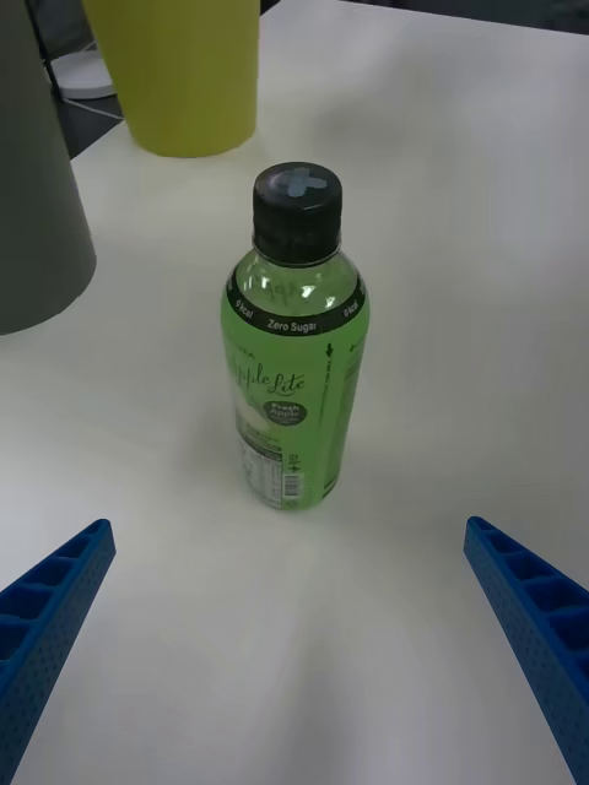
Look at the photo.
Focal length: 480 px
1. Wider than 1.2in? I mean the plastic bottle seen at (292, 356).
Yes.
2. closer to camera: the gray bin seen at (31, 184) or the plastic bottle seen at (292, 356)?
The plastic bottle, I think.
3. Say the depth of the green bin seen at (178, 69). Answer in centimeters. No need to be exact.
49cm.
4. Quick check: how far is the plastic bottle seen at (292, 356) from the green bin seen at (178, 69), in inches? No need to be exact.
My estimate is 18in.
